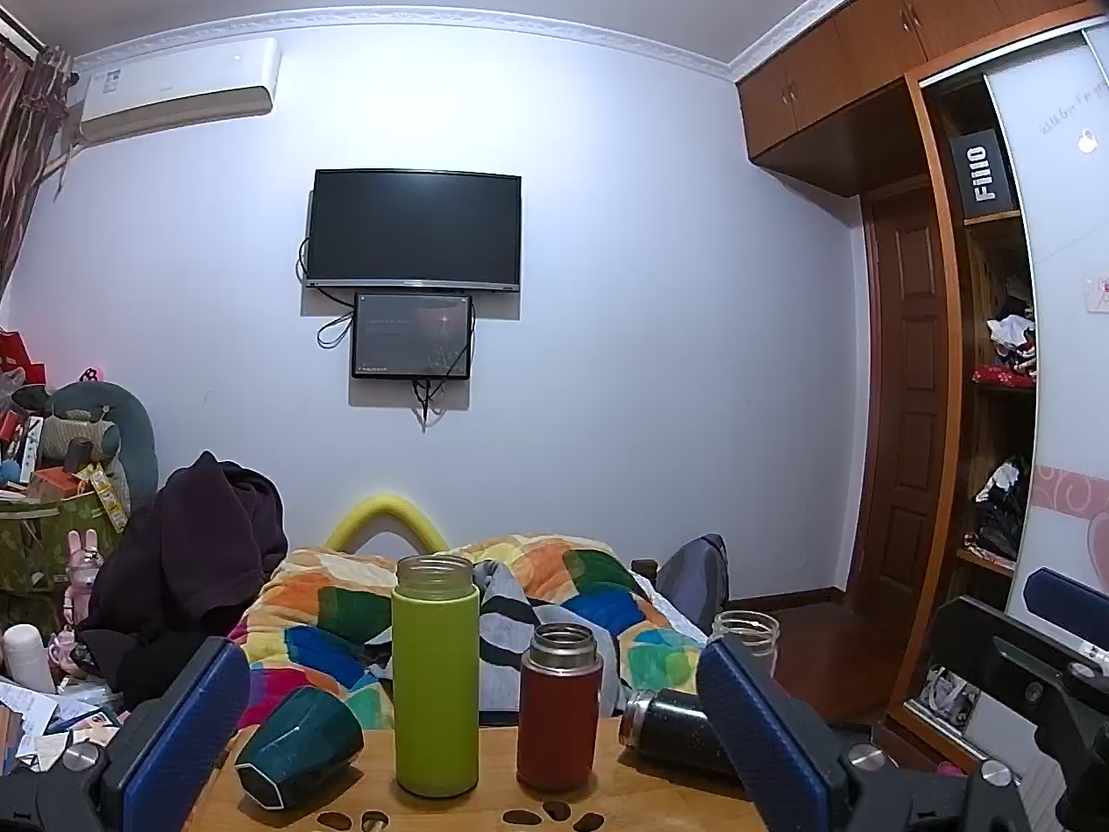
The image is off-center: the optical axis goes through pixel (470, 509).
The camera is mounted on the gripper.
Suppose the camera sits at the origin with axes x forward, y left, z up. Where, in cm, is the teal cup?
Answer:
[34.9, 11.9, -17.8]
What are the coordinates, in cm, of the tall green bottle in a camera-centered frame with axes x forward, y left, z up?
Answer:
[35.4, 2.5, -7.2]
